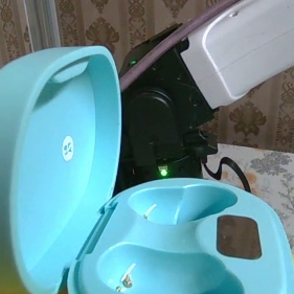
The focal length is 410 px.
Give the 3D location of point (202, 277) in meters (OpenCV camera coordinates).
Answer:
(0.010, 0.023, 0.072)

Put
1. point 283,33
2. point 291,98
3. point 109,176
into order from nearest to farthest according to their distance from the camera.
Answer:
point 109,176, point 283,33, point 291,98

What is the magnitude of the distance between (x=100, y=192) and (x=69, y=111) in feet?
0.07

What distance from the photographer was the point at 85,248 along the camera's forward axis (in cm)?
7.9

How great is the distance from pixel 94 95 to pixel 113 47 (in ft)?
2.28

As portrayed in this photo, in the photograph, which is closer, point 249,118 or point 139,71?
point 139,71

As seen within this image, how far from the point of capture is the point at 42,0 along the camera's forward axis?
0.75 meters

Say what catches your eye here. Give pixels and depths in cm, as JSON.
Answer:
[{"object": "teal charging case", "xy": [176, 271], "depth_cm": 7.4}]

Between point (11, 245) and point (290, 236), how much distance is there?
1.683 feet

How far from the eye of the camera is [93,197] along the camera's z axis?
0.325 ft

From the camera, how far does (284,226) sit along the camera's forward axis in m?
0.53

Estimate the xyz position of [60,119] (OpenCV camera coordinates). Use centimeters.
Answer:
(-1.8, -0.6, 8.7)

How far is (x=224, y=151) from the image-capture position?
70.0 cm

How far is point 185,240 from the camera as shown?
77 millimetres

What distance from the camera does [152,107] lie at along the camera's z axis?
270 mm

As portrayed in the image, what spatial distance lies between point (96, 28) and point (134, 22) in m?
0.08

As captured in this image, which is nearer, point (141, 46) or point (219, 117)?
point (141, 46)

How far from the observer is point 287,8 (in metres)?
0.25
